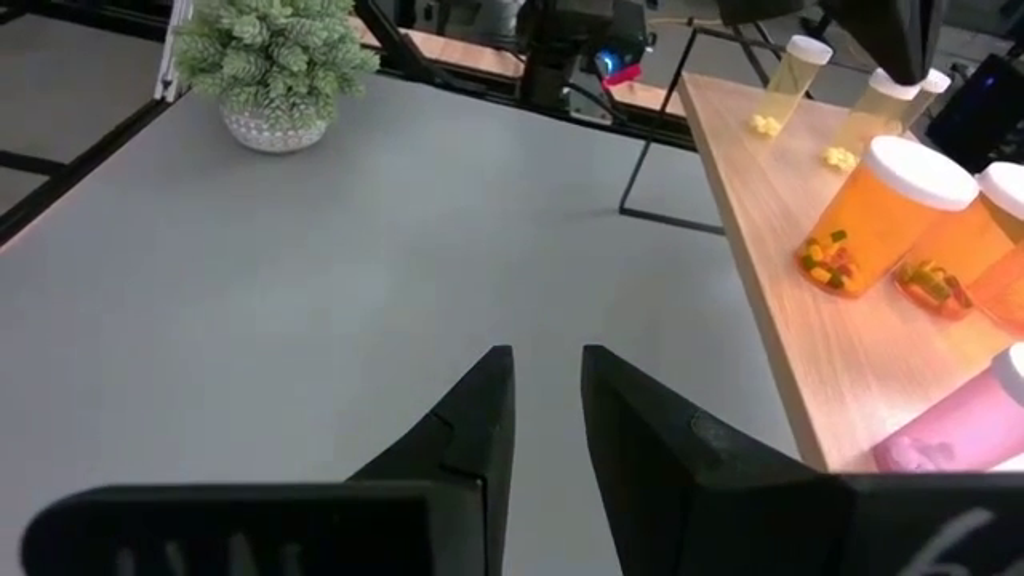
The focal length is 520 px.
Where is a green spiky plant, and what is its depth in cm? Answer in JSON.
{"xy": [272, 55], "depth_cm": 40.5}
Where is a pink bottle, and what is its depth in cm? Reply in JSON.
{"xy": [965, 437], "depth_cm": 16.2}
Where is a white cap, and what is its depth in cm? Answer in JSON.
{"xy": [919, 173], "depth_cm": 21.4}
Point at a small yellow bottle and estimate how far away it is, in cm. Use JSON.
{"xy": [808, 53], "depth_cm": 32.7}
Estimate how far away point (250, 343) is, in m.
0.34
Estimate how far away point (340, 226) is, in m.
0.43
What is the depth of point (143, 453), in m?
0.28
